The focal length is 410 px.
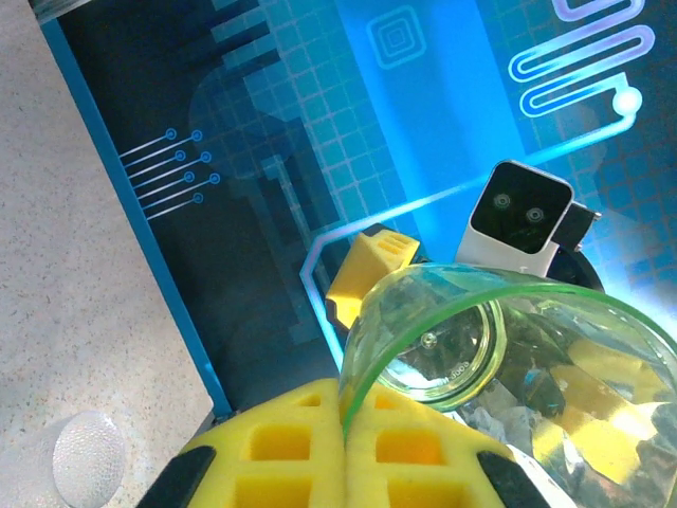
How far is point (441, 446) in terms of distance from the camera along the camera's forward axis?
2.59 inches

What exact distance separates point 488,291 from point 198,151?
660mm

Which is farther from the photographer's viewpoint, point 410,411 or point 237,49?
point 237,49

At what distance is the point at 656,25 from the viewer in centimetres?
57.7

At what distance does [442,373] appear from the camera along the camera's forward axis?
0.463 ft

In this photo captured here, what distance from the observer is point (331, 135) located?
64.4 cm

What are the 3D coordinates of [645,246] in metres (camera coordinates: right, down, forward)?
(0.475, -0.011, 0.630)

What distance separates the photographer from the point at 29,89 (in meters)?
0.51

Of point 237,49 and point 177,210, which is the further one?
point 177,210

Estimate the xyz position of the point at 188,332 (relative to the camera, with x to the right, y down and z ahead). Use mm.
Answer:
(-251, 133, 690)

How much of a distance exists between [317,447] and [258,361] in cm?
67.8

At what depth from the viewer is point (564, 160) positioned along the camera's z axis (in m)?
0.62

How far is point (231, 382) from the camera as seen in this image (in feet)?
2.36

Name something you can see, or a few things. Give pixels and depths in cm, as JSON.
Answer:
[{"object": "green cup", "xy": [508, 350], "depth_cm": 13.2}]

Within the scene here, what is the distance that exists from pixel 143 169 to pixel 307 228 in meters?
0.29

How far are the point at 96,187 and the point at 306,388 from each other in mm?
606

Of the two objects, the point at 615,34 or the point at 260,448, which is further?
the point at 615,34

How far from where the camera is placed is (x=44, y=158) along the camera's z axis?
497 millimetres
